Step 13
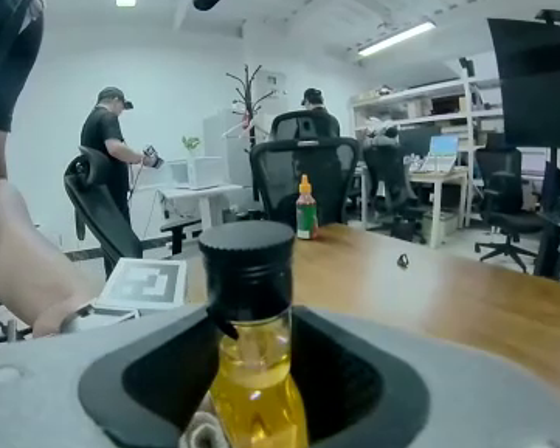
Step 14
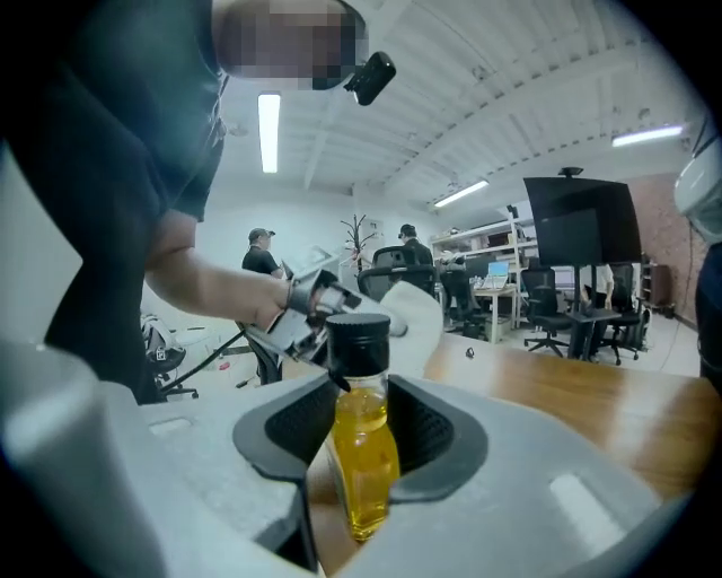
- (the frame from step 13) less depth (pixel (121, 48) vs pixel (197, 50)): pixel (121, 48)
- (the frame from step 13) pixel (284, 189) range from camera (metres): 1.13
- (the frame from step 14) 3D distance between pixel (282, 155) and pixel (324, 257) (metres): 2.91
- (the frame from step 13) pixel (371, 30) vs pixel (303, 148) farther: pixel (371, 30)
